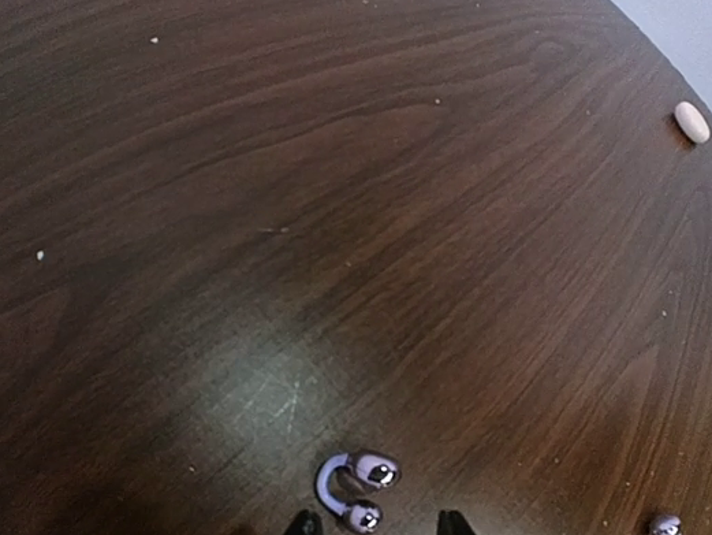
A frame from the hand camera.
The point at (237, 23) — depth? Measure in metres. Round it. 0.22 m
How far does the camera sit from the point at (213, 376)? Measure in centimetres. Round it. 15 cm
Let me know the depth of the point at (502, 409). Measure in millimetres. 177 mm
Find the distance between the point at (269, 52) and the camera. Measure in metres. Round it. 0.22 m
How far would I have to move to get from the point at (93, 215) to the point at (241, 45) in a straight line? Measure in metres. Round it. 0.12 m
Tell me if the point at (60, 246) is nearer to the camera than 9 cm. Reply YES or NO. NO
